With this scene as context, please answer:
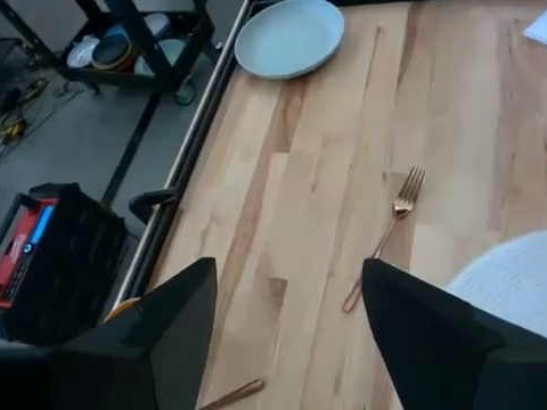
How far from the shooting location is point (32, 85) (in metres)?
2.319

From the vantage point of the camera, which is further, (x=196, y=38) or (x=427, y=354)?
(x=196, y=38)

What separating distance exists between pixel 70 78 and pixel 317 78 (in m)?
1.849

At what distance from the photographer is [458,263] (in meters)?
0.430

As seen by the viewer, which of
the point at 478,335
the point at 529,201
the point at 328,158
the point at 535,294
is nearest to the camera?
the point at 478,335

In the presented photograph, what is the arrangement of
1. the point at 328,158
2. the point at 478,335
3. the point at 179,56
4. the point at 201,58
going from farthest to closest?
the point at 201,58 > the point at 179,56 > the point at 328,158 > the point at 478,335

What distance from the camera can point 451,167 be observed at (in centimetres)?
48.7

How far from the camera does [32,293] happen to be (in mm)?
1120

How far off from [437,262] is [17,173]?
2241 mm

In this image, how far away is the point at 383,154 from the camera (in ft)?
1.711

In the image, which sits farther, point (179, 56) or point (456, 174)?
point (179, 56)

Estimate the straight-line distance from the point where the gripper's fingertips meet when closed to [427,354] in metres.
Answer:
0.045

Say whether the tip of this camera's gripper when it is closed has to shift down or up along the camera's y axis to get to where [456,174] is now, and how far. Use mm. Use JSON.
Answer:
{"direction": "up", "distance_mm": 59}

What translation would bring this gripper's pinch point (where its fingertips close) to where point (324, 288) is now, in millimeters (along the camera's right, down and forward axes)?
(57, 83, 345)

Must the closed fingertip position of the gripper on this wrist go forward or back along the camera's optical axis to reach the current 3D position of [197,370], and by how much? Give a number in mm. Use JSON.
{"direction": "back", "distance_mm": 24}

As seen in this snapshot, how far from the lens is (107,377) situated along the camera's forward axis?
43 mm

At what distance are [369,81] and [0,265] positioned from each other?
1231mm

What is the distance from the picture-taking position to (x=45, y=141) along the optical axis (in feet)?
6.680

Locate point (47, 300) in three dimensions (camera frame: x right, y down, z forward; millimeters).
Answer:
(-745, 313, 1169)

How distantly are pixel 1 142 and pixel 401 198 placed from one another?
8.025ft

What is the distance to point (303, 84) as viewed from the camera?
62.3 centimetres

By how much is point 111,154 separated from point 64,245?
28.82 inches

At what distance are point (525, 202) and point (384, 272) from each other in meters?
0.440

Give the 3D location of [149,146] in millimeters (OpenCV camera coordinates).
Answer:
(-612, -289, 1793)

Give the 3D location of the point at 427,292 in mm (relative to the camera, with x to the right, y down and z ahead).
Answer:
(34, 19, 83)

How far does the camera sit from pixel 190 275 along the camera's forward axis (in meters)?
0.090

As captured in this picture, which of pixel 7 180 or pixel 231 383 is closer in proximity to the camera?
pixel 231 383
